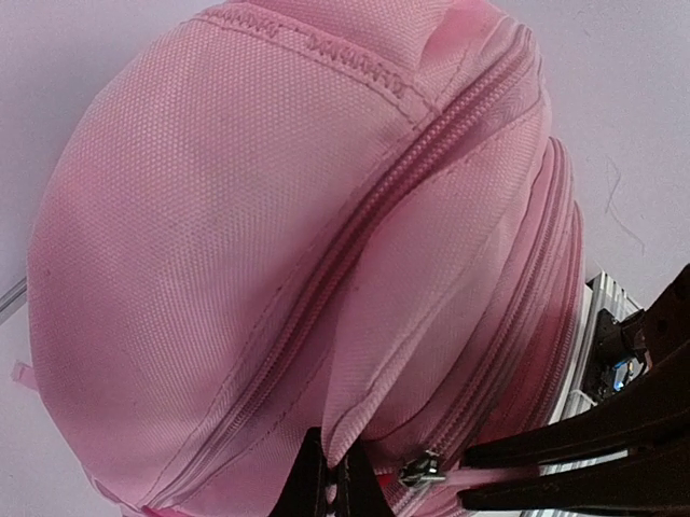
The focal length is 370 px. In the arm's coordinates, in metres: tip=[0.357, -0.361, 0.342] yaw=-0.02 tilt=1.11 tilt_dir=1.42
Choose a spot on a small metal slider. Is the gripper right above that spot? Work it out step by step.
Small metal slider: at (424, 470)
Where the gripper would land: (337, 437)
Error right in the picture ≈ 0.021 m
Error up in the picture ≈ -0.011 m
Picture right, in the arm's axes = (cos(yaw), sin(yaw)) = (cos(-0.02), sin(-0.02)) = (1.000, -0.020)
Picture up, in the arm's axes = (-sin(yaw), cos(yaw)) = (0.020, 1.000)
Move = error right × picture right + error up × picture up = 0.021 × (1.000, -0.020) + (-0.011) × (0.020, 1.000) = (0.021, -0.011) m
Target = tip + move = (0.357, -0.361) + (0.021, -0.011) = (0.378, -0.372) m
Length of the move = √(0.021² + (-0.011)²) = 0.024 m
Lined up (within 0.02 m)? 0.024 ≥ 0.02, so no
